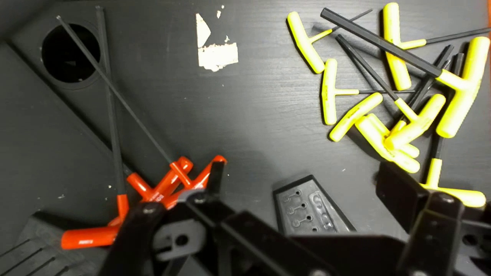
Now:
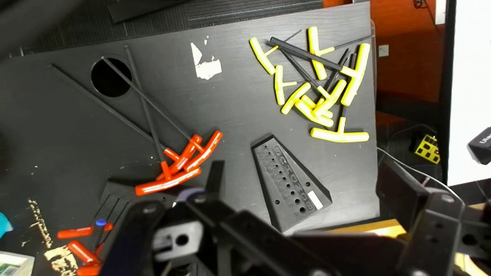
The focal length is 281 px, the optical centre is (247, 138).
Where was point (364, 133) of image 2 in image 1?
[475, 193]
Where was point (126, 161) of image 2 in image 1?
[69, 186]
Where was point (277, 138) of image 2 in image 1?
[318, 182]
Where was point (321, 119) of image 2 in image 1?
[399, 155]
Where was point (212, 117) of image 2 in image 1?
[214, 132]
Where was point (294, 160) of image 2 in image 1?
[346, 224]
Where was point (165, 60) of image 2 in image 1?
[154, 36]
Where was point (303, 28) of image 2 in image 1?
[375, 7]
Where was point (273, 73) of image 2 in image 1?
[320, 72]
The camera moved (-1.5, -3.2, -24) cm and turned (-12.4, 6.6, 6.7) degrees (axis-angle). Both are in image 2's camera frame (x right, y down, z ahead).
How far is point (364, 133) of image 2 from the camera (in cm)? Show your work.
In image 1: (475, 193)
Lens distortion: small
With the camera's turn undone = (475, 193) rotated by (12.4, -6.6, -6.7) degrees = (425, 107)
Parallax in x = 425 - 364 = 61 px
Pixels from centre = 425 - 247 = 178 px
Depth = (focal length * move right - pixels from centre * move ahead) / parallax = (281 * (-1.5) - 178 * (-24)) / 61 = (-421.5 - (-4272)) / 61 = 3850.5 / 61 = 63.1 cm
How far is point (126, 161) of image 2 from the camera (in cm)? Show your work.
In image 1: (69, 186)
Lens distortion: small
With the camera's turn undone = (69, 186) rotated by (12.4, -6.6, -6.7) degrees = (29, 150)
Parallax in x = 29 - 126 = -97 px
Pixels from centre = 29 - 247 = -218 px
Depth = (focal length * move right - pixels from centre * move ahead) / parallax = (281 * (-1.5) - (-218) * (-24)) / (-97) = (-421.5 - 5232) / (-97) = -5653.5 / (-97) = 58.3 cm
